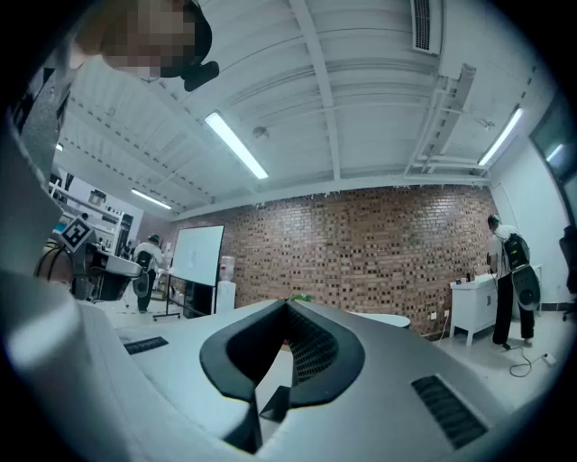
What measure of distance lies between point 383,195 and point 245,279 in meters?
3.39

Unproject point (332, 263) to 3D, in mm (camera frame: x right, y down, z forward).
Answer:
(816, 612, 2316)

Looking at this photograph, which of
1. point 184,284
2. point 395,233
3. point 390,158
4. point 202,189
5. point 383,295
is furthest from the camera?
point 202,189

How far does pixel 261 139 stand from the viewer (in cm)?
185.0

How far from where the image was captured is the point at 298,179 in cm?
329.1

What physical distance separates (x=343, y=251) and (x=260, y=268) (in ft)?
5.61

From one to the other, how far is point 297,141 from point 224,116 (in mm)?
1331

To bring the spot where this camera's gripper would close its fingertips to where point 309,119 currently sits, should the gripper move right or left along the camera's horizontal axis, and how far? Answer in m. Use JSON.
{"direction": "right", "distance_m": 0.380}

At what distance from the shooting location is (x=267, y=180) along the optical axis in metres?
3.37

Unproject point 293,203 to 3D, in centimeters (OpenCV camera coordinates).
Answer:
(15.8, -58.5, 300.6)

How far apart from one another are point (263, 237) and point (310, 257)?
3.718ft

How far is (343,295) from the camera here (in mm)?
2080

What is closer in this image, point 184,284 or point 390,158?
point 390,158

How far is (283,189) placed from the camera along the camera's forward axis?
3.23m

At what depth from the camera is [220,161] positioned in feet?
8.90

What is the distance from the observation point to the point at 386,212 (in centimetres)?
224.0

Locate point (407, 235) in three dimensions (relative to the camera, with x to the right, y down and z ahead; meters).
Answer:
(2.193, 0.099, 1.978)

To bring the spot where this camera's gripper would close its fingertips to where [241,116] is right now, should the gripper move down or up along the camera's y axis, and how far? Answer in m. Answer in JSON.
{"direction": "up", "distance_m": 1.873}

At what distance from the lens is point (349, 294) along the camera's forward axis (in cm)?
205.5

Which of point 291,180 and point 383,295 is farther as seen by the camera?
point 291,180

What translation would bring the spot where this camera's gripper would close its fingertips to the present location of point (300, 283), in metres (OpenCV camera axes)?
(0.271, 0.948, 2.298)

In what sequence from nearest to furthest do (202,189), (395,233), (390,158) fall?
(395,233)
(390,158)
(202,189)

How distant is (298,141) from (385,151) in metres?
1.76

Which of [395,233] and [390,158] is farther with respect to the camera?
[390,158]

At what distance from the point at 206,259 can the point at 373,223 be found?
10.207 ft

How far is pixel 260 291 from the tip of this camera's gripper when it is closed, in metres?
2.85

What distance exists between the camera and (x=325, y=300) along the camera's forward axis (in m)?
2.17
